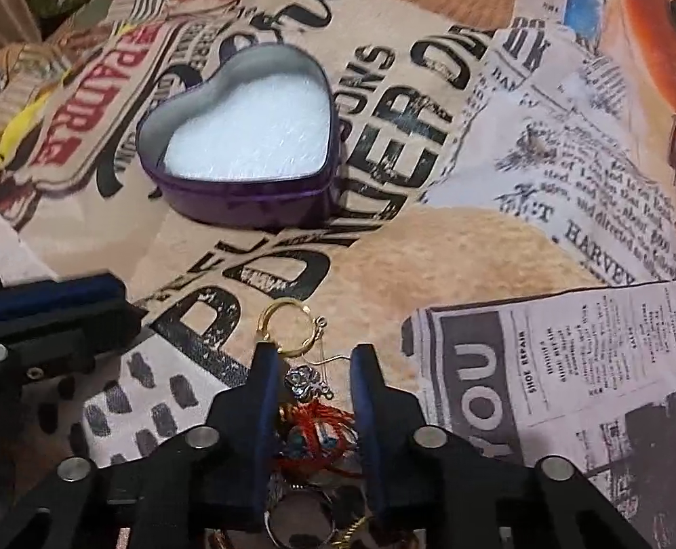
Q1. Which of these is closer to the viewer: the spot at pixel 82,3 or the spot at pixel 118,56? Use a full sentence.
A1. Between the spot at pixel 82,3 and the spot at pixel 118,56, the one closer to the camera is the spot at pixel 118,56.

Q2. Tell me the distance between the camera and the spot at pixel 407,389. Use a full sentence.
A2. Judging by eye, the spot at pixel 407,389 is 127 mm from the camera.

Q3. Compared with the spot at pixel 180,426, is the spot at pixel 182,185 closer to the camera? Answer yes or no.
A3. No.

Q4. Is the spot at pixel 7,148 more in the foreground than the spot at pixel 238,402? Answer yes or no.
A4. No.

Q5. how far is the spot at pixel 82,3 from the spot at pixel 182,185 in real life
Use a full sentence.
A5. Measured point to point, the spot at pixel 182,185 and the spot at pixel 82,3 are 1502 mm apart.

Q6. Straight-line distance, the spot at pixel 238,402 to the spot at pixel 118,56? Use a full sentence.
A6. The spot at pixel 238,402 and the spot at pixel 118,56 are 280 mm apart.

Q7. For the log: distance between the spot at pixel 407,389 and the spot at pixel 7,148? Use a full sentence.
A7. Taking depth into account, the spot at pixel 407,389 and the spot at pixel 7,148 are 505 mm apart.

